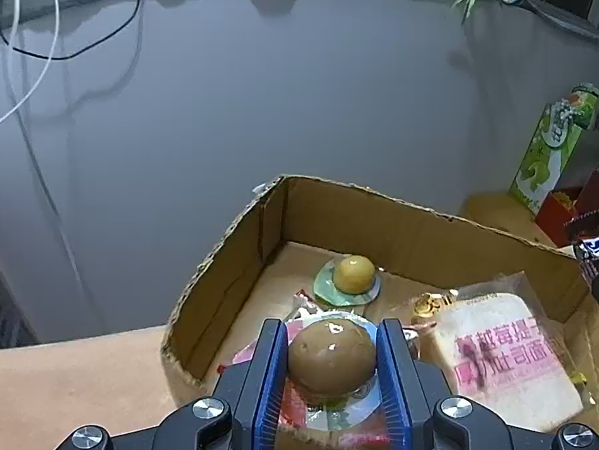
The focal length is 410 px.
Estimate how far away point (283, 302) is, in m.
0.268
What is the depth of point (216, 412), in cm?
7.6
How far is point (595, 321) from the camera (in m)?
0.249
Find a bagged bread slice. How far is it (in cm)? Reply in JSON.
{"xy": [495, 355], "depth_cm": 21.2}
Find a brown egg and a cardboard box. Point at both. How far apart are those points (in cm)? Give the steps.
Brown egg: at (330, 355), depth ≈ 11.2 cm
Cardboard box: at (297, 224), depth ≈ 30.2 cm
Difference in the image plane ≈ 4.6 cm
Depth difference = 30.2 − 11.2 = 19.0 cm
Total distance = √(difference in the image plane² + depth difference²) = √(4.6² + 19.0²) = 19.5 cm
